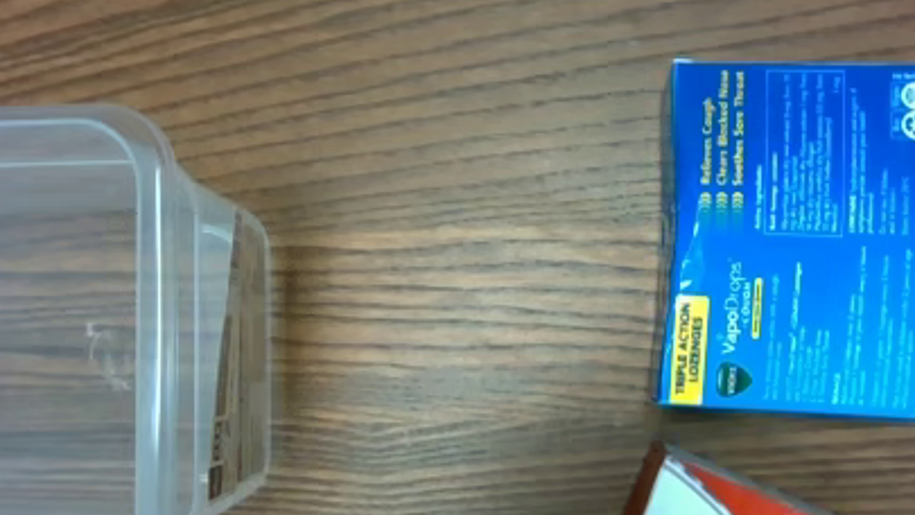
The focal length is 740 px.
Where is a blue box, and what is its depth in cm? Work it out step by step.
Pixel: (803, 138)
Edges: (788, 413), (806, 63)
Span in the image = √((806 − 788)² + (413 − 63)²) = 350 px
Actual span ≈ 11.1 cm
Depth = focal length × actual span ÷ span in the image = 740 × 11.1 ÷ 350 = 23.5 cm
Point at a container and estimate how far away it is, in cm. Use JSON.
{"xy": [7, 400], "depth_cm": 30.2}
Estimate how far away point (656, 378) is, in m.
0.263
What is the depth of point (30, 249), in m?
0.302
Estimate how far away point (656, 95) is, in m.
0.266
